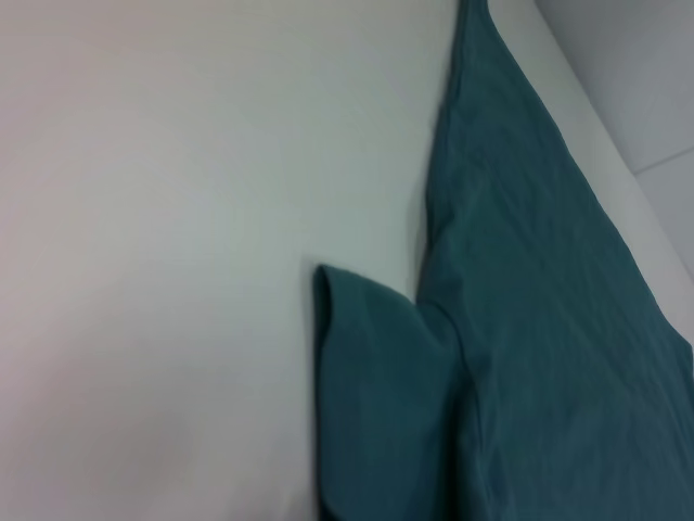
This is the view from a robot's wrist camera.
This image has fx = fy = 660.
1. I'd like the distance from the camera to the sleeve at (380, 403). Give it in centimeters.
about 24.9 cm
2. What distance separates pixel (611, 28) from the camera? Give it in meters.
about 0.895 m
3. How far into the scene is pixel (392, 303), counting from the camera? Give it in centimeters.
about 27.8 cm
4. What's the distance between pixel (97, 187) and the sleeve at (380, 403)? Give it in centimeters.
about 12.8 cm
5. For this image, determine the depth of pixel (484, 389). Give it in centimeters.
about 31.1 cm
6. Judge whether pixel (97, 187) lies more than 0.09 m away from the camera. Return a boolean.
true
